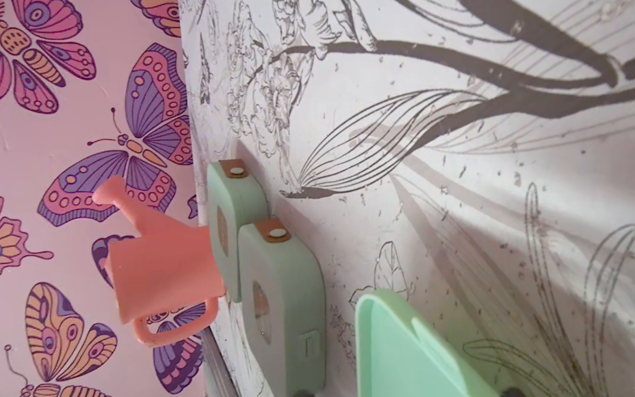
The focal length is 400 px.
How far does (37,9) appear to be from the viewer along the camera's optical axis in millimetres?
641

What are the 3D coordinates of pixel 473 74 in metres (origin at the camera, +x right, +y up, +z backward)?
(0.054, 0.040, -0.129)

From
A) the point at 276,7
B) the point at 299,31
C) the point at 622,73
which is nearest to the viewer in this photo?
the point at 622,73

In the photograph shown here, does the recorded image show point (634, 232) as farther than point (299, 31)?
No

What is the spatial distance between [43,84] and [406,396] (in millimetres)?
690

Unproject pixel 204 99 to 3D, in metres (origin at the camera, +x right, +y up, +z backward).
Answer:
(-0.136, 0.119, -0.550)

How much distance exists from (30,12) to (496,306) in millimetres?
726

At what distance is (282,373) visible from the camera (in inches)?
11.33

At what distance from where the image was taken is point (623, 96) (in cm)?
8.5

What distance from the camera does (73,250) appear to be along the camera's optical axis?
0.738 meters

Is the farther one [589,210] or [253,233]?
[253,233]

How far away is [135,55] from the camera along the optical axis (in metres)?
0.697

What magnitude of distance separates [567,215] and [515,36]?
53mm

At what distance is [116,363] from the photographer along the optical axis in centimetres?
81.1

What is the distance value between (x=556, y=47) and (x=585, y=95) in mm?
16

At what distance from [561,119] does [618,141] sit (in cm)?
1.7

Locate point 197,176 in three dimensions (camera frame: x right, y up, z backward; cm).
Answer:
(-17.4, 3.3, -67.2)

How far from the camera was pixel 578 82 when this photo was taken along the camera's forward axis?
95mm

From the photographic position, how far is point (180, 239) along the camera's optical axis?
57.3 centimetres

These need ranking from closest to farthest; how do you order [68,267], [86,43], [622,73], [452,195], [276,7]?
1. [622,73]
2. [452,195]
3. [276,7]
4. [86,43]
5. [68,267]

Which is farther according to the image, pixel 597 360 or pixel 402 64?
pixel 402 64

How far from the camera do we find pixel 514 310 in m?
0.125

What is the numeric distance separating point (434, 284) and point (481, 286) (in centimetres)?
2.8
